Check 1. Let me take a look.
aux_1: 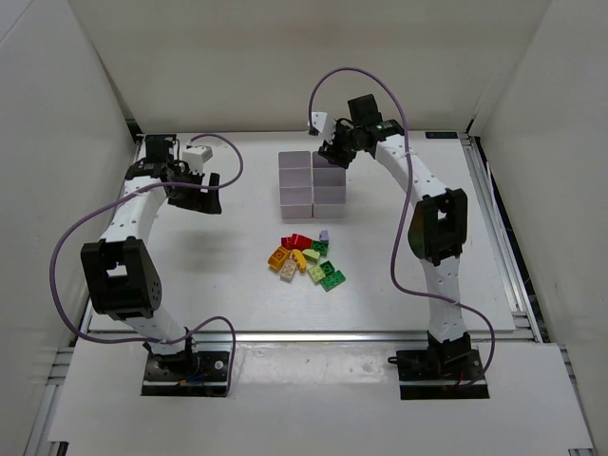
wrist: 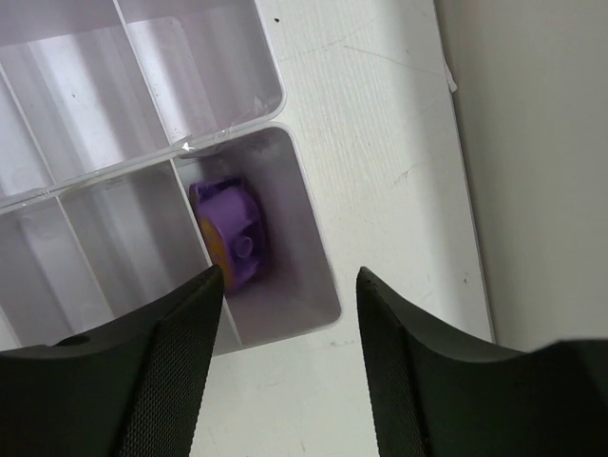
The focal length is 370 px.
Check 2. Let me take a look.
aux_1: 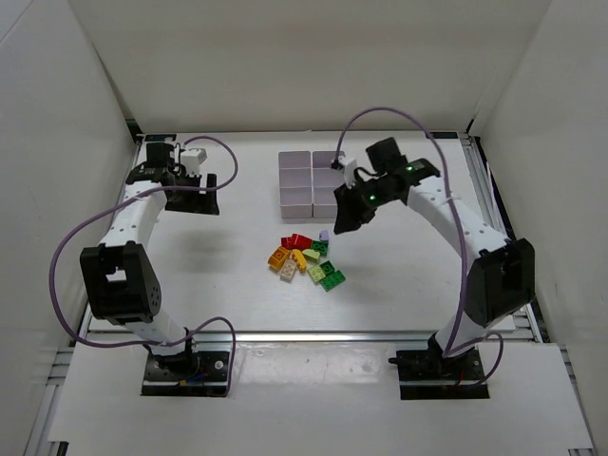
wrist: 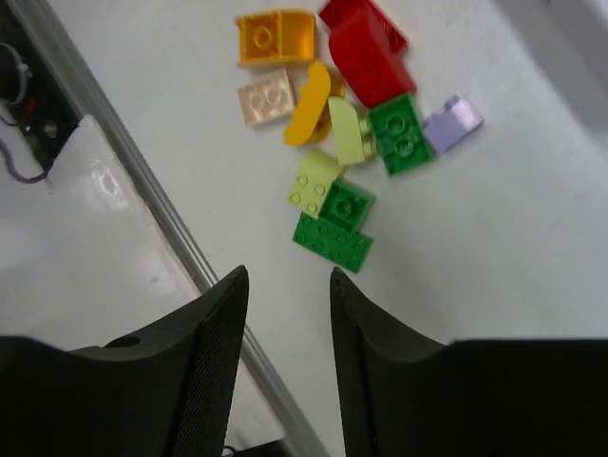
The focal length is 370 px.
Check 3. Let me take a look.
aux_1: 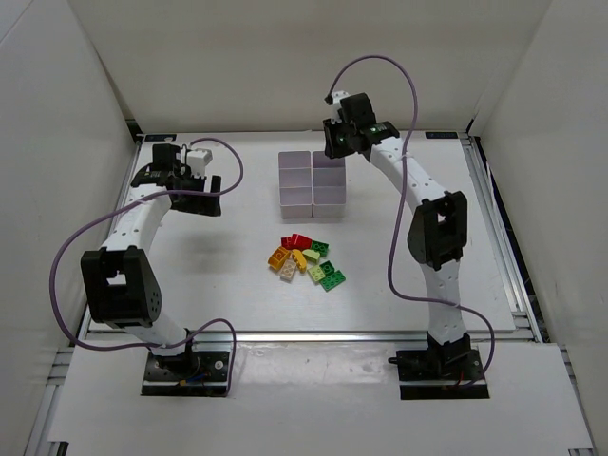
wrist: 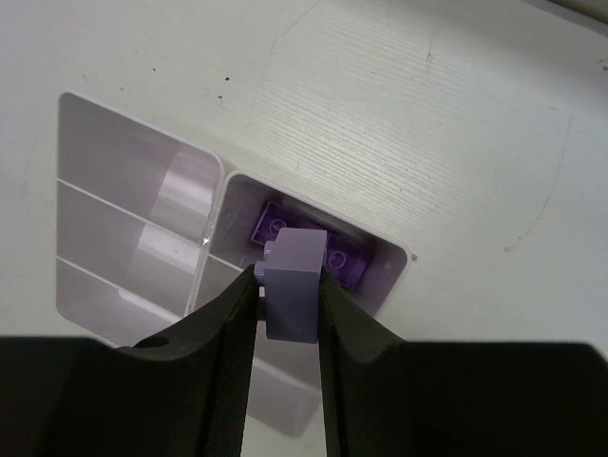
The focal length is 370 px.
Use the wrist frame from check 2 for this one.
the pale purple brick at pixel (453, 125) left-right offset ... Right: 4 in
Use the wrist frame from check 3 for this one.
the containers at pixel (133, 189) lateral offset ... Left: 5 in
